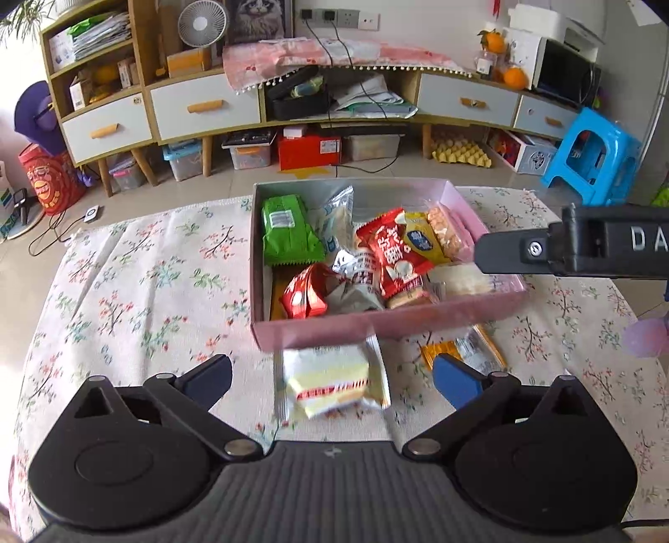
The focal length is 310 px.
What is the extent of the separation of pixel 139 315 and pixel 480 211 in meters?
0.45

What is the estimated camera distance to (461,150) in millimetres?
1185

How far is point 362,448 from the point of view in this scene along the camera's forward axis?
0.06 metres

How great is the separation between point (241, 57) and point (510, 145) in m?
1.19

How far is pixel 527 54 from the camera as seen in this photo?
0.79 meters

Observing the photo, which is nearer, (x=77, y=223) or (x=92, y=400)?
(x=92, y=400)

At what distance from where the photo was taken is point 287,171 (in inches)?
41.94

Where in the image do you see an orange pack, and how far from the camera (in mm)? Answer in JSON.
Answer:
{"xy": [459, 344], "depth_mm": 252}

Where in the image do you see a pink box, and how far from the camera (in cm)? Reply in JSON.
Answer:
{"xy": [376, 323], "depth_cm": 24.2}

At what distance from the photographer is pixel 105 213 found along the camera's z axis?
92.9 centimetres

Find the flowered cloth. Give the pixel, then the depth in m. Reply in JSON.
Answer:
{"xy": [146, 301], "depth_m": 0.282}

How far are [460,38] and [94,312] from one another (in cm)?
151.8

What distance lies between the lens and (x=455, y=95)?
3.026 ft

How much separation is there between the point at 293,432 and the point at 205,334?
119 millimetres

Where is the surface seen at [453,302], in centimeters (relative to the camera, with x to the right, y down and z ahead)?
(10.0, 1.5, 24.1)

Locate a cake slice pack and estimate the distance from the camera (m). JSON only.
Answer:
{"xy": [333, 382], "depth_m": 0.225}

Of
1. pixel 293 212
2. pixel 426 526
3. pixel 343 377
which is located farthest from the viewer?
pixel 293 212

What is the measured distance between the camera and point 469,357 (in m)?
0.24

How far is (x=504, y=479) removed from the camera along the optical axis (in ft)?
0.15

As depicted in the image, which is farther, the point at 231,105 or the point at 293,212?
the point at 231,105

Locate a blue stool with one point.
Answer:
(593, 150)

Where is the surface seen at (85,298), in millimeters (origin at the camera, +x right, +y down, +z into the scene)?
(-286, 16, 280)
